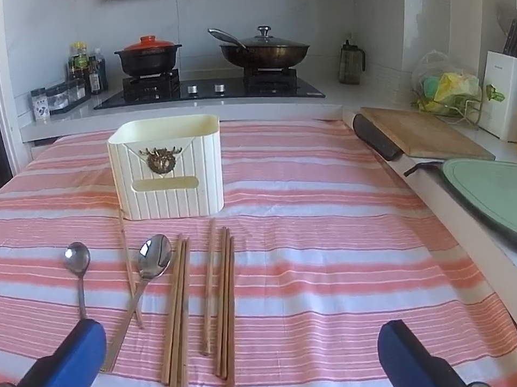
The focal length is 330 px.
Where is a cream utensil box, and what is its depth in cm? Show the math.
Position in the image: (166, 163)
Edges: (113, 170), (221, 164)
Size in the image = sqrt((221 - 113)^2 + (170 - 164)^2) = 108 px
True size ≈ 15.6 cm
Distance = focal length * true size / size in the image = 330 * 15.6 / 108 = 47.7 cm
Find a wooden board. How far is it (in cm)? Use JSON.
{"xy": [421, 133], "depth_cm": 60.6}
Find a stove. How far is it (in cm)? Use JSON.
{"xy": [256, 83], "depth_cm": 107.5}
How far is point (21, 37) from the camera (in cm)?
80.6
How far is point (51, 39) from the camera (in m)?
1.00
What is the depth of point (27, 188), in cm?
60.6
